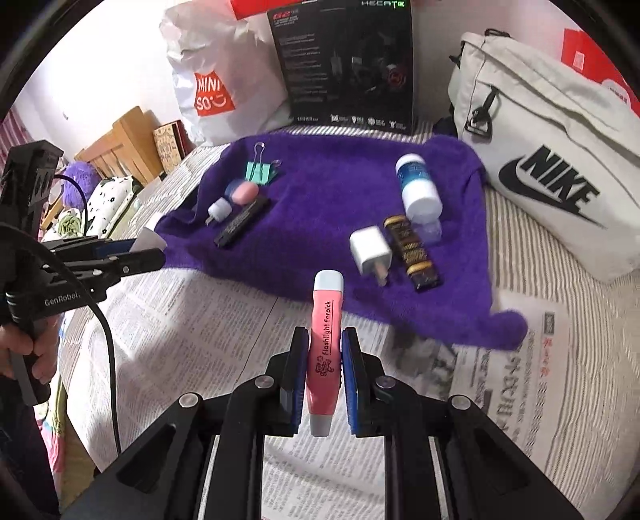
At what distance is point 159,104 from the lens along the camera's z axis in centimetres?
54.5

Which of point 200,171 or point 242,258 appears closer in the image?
point 242,258

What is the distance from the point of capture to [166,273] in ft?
0.840

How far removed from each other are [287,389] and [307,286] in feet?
0.357

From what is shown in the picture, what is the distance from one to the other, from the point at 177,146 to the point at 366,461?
0.904 metres

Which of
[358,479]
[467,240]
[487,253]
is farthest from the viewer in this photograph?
[467,240]

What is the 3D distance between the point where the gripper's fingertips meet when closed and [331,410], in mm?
39

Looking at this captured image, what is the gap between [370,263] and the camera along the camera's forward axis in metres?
0.192

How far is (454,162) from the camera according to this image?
0.780 feet

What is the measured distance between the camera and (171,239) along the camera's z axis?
0.231 metres

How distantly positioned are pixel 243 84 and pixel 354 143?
0.210 m

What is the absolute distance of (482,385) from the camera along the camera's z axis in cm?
14.6

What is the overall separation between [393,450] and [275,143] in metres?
0.365

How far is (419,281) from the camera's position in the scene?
18.8cm

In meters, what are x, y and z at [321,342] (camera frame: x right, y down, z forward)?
(-0.002, 0.035, 0.118)

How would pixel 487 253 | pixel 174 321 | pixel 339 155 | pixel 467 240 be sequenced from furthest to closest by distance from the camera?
pixel 339 155, pixel 174 321, pixel 467 240, pixel 487 253

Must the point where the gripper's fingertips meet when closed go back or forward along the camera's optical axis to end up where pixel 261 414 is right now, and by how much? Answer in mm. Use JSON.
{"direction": "back", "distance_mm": 62}

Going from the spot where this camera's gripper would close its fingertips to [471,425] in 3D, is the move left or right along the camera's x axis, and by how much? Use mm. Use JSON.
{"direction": "right", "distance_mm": 43}

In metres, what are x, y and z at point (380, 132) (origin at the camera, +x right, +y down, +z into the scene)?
(0.090, -0.226, 0.347)

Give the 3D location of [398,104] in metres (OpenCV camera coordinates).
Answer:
(0.109, -0.249, 0.294)

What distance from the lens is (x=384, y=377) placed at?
0.272ft

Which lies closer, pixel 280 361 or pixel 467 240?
pixel 280 361

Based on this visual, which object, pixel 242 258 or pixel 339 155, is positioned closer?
pixel 242 258

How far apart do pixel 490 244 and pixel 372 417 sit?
0.734 ft

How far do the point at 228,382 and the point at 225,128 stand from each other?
0.406 meters

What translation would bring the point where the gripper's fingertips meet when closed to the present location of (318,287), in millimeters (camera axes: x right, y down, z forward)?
(-5, -28, 1)

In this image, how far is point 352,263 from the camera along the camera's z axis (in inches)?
8.55
